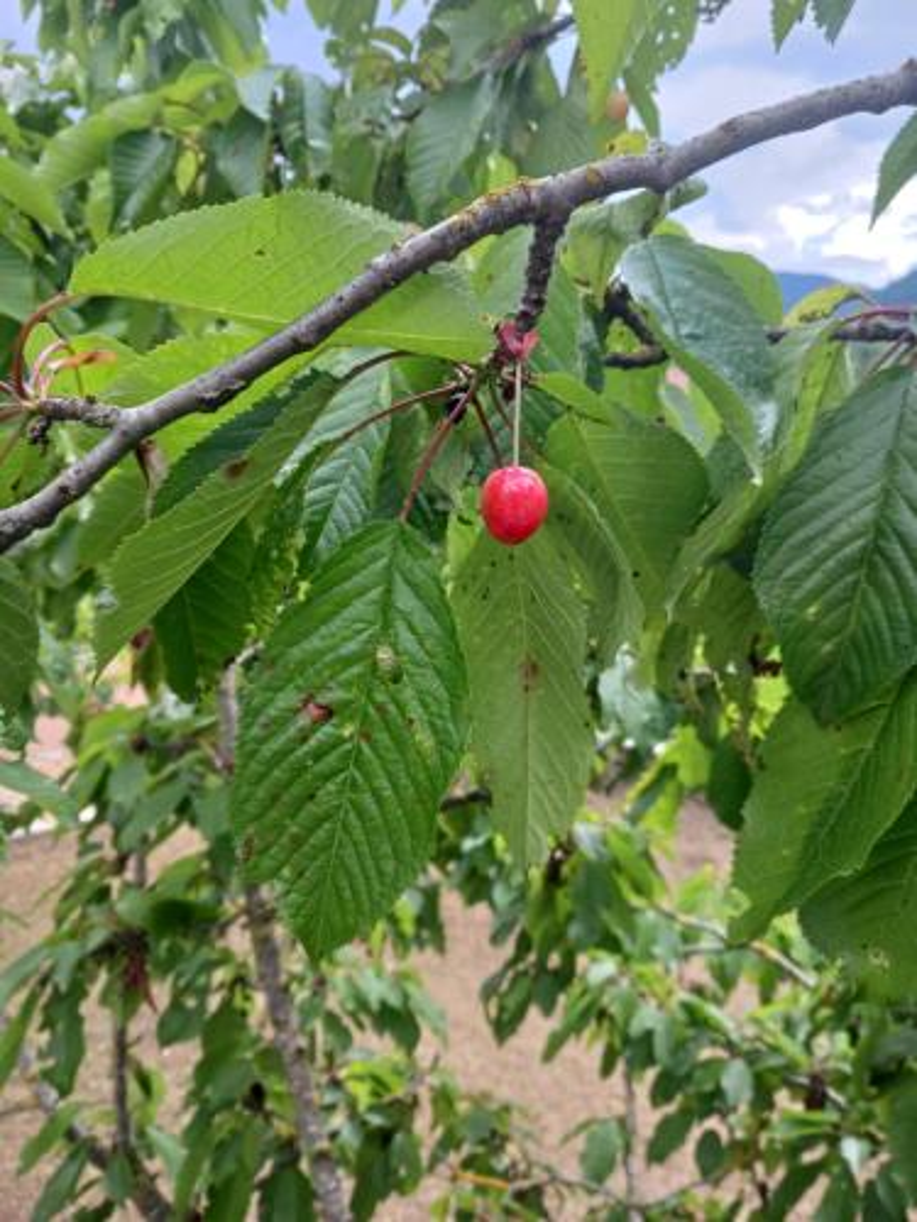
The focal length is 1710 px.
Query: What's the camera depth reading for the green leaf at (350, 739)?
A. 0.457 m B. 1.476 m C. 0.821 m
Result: A.
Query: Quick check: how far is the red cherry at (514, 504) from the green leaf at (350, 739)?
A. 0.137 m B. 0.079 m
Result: B.
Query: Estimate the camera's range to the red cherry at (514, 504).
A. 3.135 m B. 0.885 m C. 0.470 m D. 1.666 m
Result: C.
